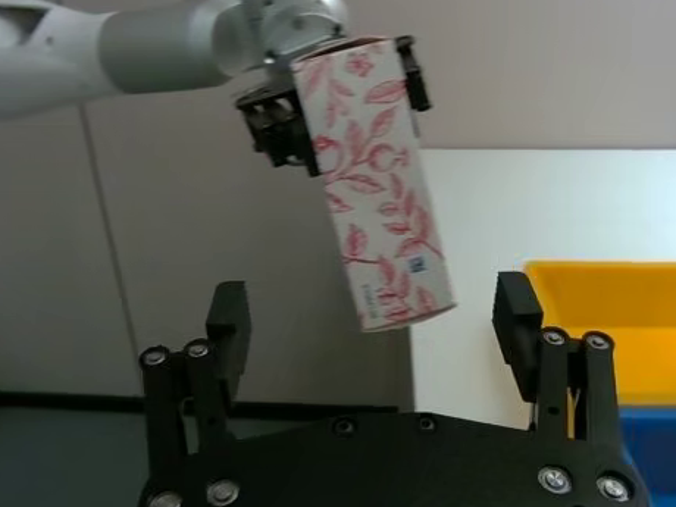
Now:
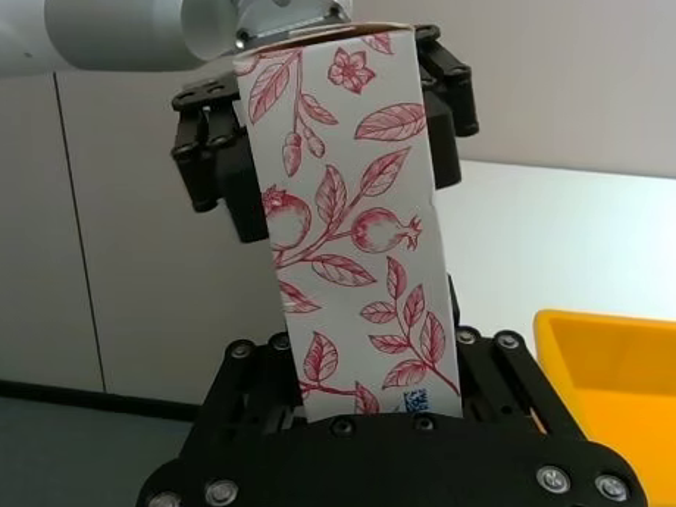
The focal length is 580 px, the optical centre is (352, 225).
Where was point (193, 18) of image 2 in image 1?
[220, 43]
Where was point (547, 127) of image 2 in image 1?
[533, 112]
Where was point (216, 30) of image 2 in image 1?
[239, 51]
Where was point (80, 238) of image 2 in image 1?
[112, 252]
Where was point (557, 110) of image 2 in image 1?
[541, 96]
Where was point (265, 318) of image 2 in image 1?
[289, 311]
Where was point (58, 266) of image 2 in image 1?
[93, 280]
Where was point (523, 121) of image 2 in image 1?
[511, 108]
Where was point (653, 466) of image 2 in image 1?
[633, 381]
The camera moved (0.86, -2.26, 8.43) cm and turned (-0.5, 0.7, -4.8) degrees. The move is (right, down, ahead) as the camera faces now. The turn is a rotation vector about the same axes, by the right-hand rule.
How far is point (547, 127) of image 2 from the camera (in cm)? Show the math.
Same point in image 1: (533, 112)
Lens distortion: small
Corrected for the turn = (533, 112) rotated by (0.5, -0.7, 4.8) degrees = (535, 122)
Disparity in x = 535 - 547 = -12 px
Pixels from centre = 535 - 352 = 183 px
Depth = (focal length * move right - pixels from centre * move ahead) / disparity = (580 * 0.86 - 183 * 8.43) / (-12) = (498.8 - 1542.69) / (-12) = -1043.89 / (-12) = 87.0 cm
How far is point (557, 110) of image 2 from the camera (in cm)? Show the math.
Same point in image 1: (541, 96)
Lens distortion: small
Corrected for the turn = (541, 96) rotated by (0.5, -0.7, 4.8) degrees = (544, 107)
Disparity in x = 544 - 557 = -13 px
Pixels from centre = 544 - 352 = 192 px
Depth = (focal length * move right - pixels from centre * move ahead) / disparity = (580 * 0.86 - 192 * 8.43) / (-13) = (498.8 - 1618.56) / (-13) = -1119.76 / (-13) = 86.1 cm
